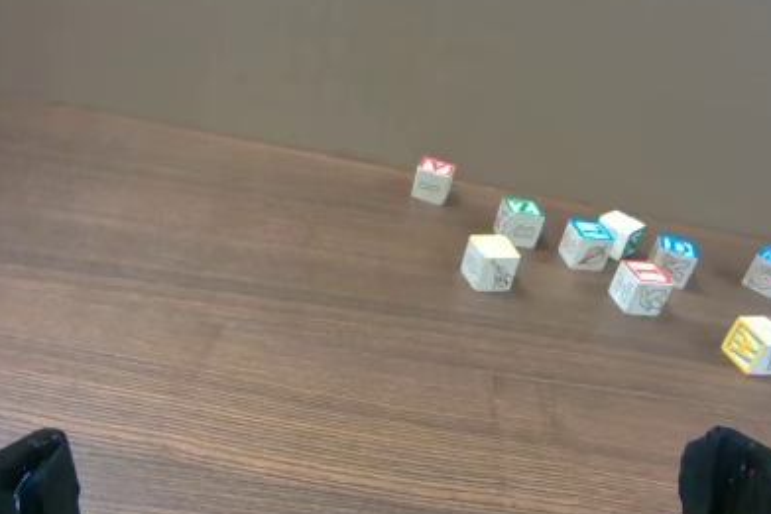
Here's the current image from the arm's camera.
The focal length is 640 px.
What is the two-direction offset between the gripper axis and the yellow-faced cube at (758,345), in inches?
The in-plane displacement from the gripper axis to the yellow-faced cube at (758,345) amounts to 9.7 inches to the right and 7.2 inches down.
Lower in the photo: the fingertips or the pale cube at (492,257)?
The fingertips are lower in the photo.
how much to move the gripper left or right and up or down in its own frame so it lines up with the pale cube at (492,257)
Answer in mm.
The in-plane displacement from the gripper axis to the pale cube at (492,257) amounts to 72 millimeters to the right and 141 millimeters down.
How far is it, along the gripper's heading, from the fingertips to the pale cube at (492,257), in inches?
Along where the gripper points, the separation between its tips and the pale cube at (492,257) is 13.0 inches.
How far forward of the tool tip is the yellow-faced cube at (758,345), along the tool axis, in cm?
Along the gripper's pointing direction, the yellow-faced cube at (758,345) lies ahead of the fingertips by 28.1 centimeters.
